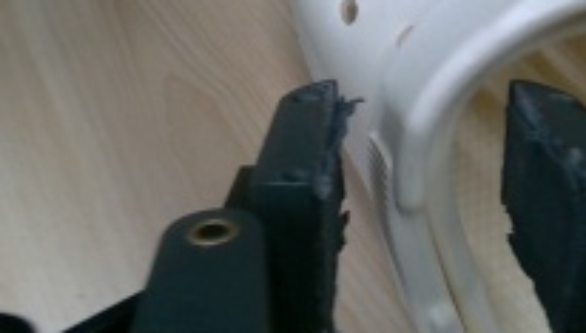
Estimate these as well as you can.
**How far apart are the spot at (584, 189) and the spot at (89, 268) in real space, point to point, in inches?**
7.7

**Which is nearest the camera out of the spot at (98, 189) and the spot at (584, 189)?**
spot at (584, 189)

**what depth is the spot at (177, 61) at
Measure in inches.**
10.0

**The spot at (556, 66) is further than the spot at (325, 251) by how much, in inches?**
2.9

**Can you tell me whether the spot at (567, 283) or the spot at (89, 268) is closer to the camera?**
spot at (567, 283)

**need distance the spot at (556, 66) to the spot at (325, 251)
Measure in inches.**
4.1

